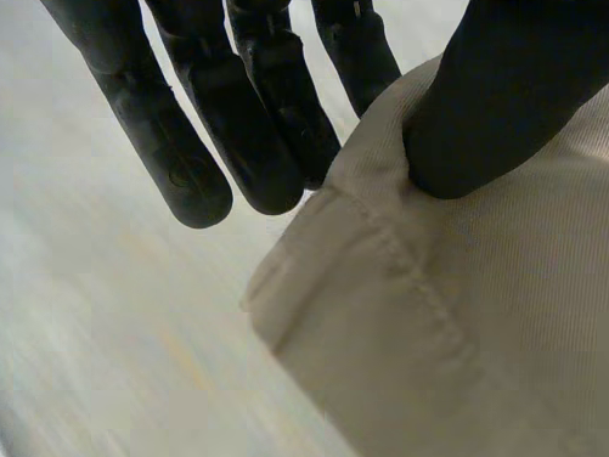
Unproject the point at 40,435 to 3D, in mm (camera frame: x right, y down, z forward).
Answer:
(-316, 249, 588)

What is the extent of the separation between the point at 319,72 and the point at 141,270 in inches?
14.73

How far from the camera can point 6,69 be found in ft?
2.582

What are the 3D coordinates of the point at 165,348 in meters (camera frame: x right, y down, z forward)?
(-0.167, 0.145, 0.586)

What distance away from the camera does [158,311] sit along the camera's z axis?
1.986 feet

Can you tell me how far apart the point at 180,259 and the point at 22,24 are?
0.532m

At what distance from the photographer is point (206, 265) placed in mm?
614

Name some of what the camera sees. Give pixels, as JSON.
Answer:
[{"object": "shorts", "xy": [507, 338]}]

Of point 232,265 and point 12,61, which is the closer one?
point 232,265

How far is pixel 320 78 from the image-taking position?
69.4 cm

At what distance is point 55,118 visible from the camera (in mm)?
736

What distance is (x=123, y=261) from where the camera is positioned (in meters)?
0.640

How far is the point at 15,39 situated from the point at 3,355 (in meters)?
0.520

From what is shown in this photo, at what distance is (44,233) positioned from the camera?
0.675 meters

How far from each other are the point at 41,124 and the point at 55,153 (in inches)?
2.43

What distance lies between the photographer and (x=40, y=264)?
661mm

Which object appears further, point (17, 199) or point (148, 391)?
point (17, 199)
